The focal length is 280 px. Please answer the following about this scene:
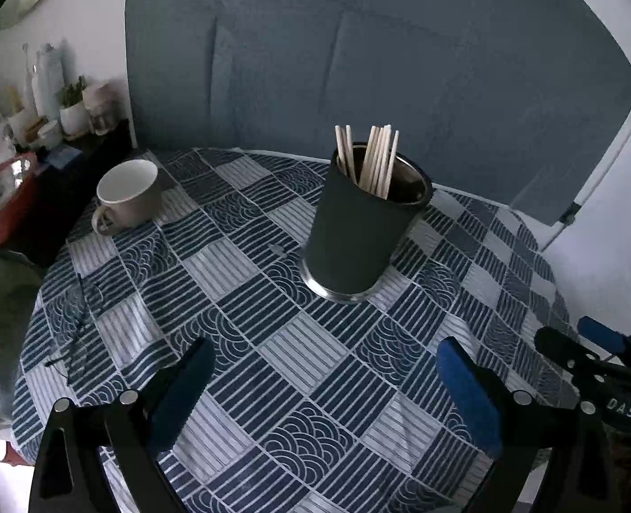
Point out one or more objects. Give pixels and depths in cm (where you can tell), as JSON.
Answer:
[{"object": "dark metal utensil holder", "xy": [361, 235], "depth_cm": 26.4}, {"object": "beige mug", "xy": [129, 197]}]

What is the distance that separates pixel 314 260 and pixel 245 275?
0.091 metres

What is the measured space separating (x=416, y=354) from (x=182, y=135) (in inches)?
22.21

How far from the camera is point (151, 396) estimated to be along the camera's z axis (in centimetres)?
6.6

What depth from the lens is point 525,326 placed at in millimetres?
380

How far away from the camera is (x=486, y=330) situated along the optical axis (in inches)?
14.20

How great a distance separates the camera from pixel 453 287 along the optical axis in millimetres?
395

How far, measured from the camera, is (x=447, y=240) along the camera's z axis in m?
0.472

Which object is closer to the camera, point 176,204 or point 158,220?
point 158,220

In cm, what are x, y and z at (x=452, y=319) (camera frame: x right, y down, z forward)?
(20.2, 9.3, 36.1)

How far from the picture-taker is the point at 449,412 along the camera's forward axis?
273 mm

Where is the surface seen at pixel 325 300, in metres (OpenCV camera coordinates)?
(0.013, 0.055, 0.346)

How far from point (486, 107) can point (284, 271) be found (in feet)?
1.614

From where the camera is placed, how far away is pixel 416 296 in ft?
1.228

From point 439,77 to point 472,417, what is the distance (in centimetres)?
50.8

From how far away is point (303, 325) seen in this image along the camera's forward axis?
1.042 feet

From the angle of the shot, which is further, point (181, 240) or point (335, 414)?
point (181, 240)

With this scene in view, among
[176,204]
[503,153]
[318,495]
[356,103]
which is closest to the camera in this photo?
[318,495]
